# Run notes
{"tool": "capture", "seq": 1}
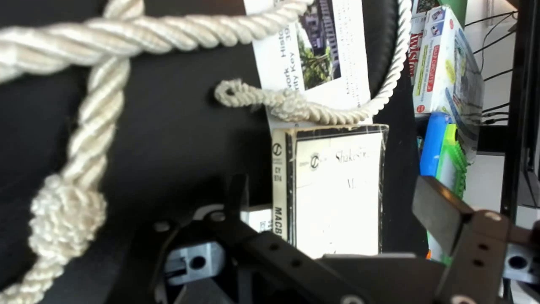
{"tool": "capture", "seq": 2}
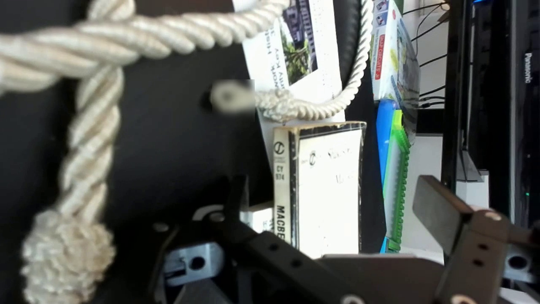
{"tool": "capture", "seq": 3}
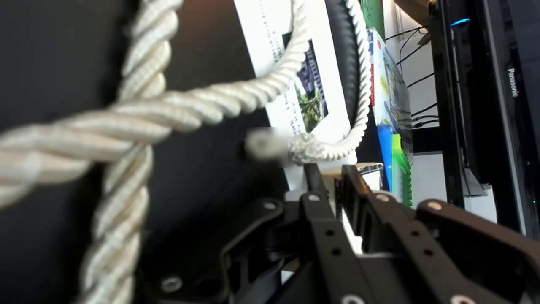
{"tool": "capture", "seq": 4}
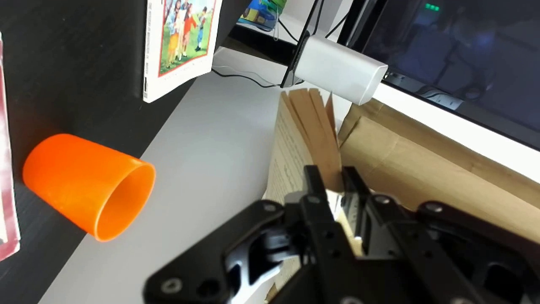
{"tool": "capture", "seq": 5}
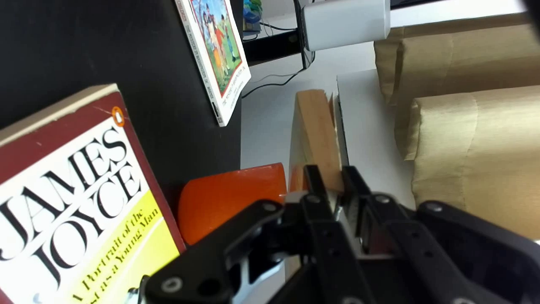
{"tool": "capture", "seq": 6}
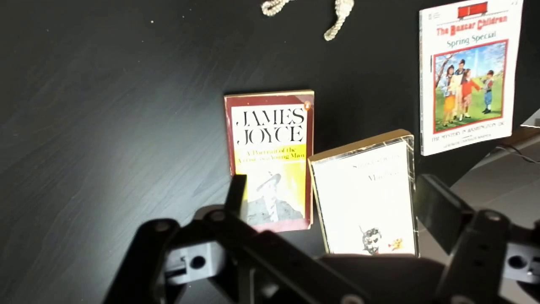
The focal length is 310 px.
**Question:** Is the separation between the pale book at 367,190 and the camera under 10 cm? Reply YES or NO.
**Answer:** NO

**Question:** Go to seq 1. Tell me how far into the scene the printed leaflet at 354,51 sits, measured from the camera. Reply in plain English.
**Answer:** The picture puts the printed leaflet at 354,51 at a depth of 23.6 cm.

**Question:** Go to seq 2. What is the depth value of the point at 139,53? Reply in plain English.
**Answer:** From where the picture was taken, the point at 139,53 is about 9.9 cm away.

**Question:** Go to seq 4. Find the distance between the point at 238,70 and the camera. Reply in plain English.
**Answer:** The z-distance from the camera to the point at 238,70 is 98.7 cm.

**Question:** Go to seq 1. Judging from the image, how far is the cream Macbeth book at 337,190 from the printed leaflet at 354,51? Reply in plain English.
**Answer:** The Euclidean distance from the cream Macbeth book at 337,190 to the printed leaflet at 354,51 measures 11.3 cm.

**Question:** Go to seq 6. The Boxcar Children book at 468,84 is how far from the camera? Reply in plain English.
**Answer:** The distance between the lens and the Boxcar Children book at 468,84 is 41.4 cm.

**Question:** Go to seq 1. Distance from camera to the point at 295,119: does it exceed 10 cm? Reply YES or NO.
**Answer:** YES

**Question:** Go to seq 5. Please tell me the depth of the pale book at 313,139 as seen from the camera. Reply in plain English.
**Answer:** The distance from the camera to the pale book at 313,139 comes out to 18.1 cm.

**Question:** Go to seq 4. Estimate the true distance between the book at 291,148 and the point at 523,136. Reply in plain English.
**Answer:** From the book at 291,148 to the point at 523,136 it is 89.2 cm.

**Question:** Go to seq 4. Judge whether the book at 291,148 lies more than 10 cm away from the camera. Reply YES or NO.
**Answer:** YES

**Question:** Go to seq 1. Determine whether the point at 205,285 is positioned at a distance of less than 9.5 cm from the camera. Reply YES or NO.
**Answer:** NO

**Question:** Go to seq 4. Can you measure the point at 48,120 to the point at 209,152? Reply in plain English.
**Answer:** The Euclidean distance from the point at 48,120 to the point at 209,152 measures 54.9 cm.

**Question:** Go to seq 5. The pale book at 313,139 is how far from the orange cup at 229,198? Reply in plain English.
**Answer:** The real-world distance between the orange cup at 229,198 and the pale book at 313,139 is approximately 8.9 cm.

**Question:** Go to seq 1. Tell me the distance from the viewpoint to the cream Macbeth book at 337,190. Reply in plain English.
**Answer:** The cream Macbeth book at 337,190 has a depth from the camera of 18.9 cm.

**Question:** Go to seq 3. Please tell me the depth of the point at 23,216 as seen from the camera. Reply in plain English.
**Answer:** The point at 23,216 sits 6.8 cm from the camera.

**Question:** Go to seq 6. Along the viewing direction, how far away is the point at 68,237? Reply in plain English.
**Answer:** The point at 68,237 lies at roughly 37.3 cm from the camera.

